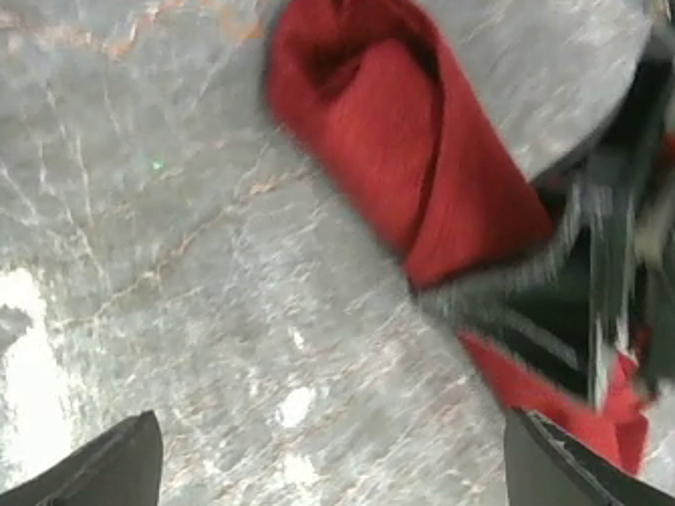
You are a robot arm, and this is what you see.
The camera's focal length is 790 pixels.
> Determine the distance from pixel (615, 440) to pixel (323, 313). Report lengths in mm.
~142 mm
> Which one is closer to the lens, pixel (53, 452) or pixel (299, 59), in this image?
Pixel (53, 452)
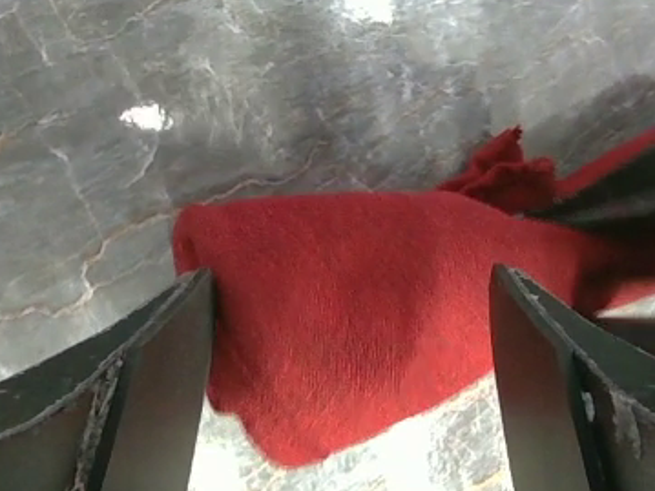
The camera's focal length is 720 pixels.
> Determine the distance from pixel (75, 174) to pixel (641, 479). Report lengths in mm.
~135 mm
> Which one is closer to the lens, pixel (332, 466) or pixel (75, 174), in this image?
Pixel (75, 174)
